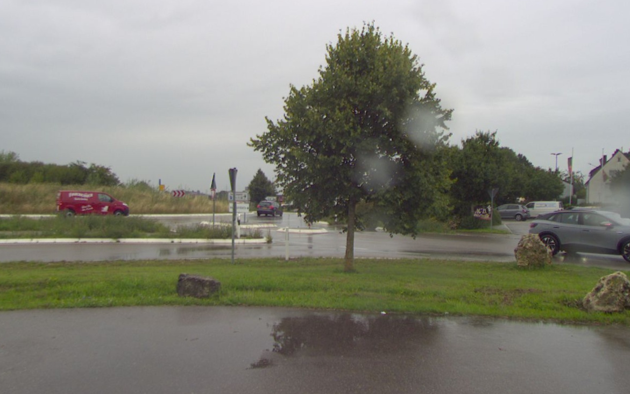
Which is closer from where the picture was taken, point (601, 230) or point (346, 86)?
point (346, 86)

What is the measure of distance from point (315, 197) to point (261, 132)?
2075 millimetres

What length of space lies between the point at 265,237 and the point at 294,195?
524 inches

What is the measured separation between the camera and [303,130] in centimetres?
1233

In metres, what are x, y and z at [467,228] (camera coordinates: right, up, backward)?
(9.99, -1.99, -36.22)

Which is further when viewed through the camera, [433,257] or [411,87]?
[433,257]

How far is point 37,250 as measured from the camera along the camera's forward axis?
66.3 feet

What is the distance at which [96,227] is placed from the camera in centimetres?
2708

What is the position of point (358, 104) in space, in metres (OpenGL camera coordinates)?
(0.95, 1.95, -11.85)

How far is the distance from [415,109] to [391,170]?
1473mm

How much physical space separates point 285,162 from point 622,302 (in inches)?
297

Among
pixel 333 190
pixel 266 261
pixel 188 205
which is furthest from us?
pixel 188 205

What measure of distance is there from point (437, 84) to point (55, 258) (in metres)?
14.1

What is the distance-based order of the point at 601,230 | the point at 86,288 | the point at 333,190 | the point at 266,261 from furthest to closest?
the point at 601,230, the point at 266,261, the point at 333,190, the point at 86,288

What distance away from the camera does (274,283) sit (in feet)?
27.8

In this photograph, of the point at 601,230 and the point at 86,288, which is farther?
the point at 601,230

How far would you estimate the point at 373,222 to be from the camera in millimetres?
14629

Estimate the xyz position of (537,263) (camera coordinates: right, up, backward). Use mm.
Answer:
(6175, -1786, -15422)

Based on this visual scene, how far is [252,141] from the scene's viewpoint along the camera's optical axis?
12.6m

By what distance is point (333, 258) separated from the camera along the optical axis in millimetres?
17624

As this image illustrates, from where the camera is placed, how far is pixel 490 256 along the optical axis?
1887cm

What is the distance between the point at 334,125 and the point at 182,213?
3401 cm

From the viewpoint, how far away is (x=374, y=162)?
12.0 m
